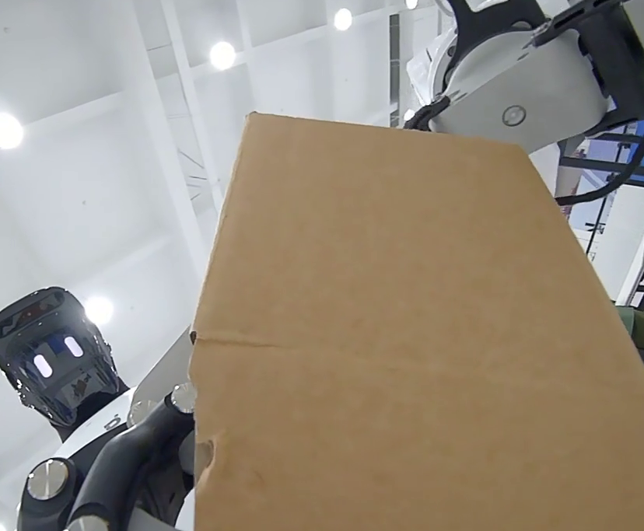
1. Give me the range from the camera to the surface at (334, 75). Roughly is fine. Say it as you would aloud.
four hundred nineteen centimetres
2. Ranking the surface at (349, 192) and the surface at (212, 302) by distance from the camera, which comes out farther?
the surface at (349, 192)
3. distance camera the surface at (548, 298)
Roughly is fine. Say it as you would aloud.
eight centimetres
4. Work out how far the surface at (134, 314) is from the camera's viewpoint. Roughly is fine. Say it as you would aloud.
three hundred thirty-one centimetres
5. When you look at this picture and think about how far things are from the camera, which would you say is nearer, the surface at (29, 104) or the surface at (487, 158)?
the surface at (487, 158)
